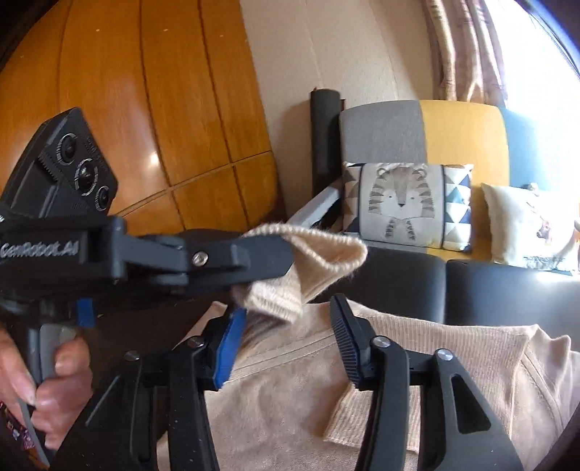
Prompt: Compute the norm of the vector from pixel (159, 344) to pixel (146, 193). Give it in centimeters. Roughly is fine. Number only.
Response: 63

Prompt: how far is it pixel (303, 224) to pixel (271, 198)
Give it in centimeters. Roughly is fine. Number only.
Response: 80

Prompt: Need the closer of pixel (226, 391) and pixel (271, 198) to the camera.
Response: pixel (226, 391)

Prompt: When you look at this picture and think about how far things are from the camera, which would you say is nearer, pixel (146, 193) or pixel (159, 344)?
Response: pixel (159, 344)

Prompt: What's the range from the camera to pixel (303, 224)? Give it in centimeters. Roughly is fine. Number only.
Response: 66

